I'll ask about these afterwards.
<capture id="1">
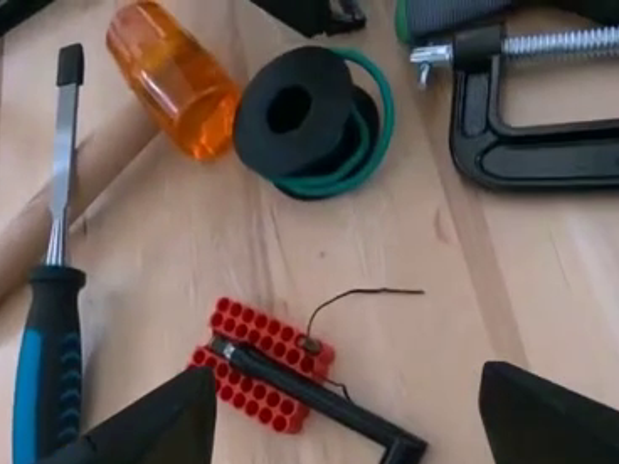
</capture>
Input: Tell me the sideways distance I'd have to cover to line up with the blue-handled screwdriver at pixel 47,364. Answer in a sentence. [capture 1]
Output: The left/right gap between the gripper fingers and the blue-handled screwdriver at pixel 47,364 measures 14.3 cm left.
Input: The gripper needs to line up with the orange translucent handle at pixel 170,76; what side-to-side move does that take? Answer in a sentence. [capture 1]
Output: The sideways correction needed to align the end effector with the orange translucent handle at pixel 170,76 is 7.9 cm left.
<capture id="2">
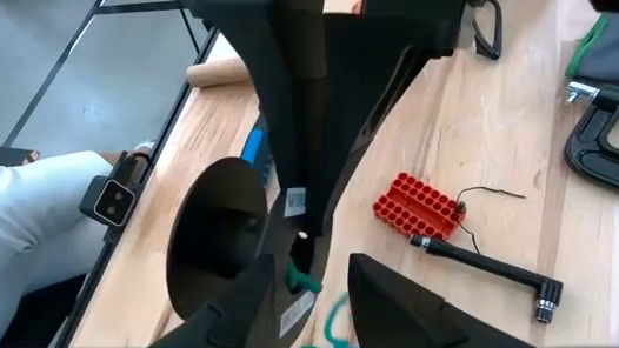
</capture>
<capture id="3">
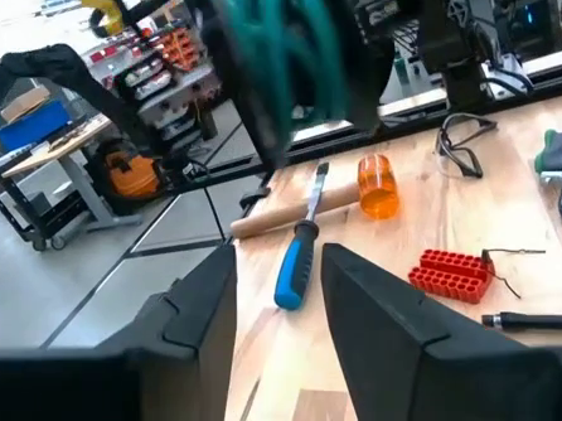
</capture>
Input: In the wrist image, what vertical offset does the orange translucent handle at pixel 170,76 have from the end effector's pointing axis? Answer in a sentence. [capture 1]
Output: To bring the jaws onto the orange translucent handle at pixel 170,76 vertically in the wrist view, the gripper should travel 6.5 cm up.
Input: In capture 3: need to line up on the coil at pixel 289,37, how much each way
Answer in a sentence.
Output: The alignment correction needed for the coil at pixel 289,37 in the gripper frame is 0.6 cm right and 5.6 cm up.
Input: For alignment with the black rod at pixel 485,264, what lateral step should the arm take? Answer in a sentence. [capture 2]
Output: I need to move sideways to line up with the black rod at pixel 485,264, and the move is 15.2 cm right.
